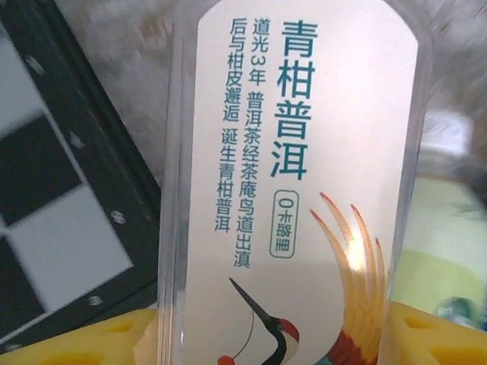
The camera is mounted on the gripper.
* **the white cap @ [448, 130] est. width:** 1.0 inches
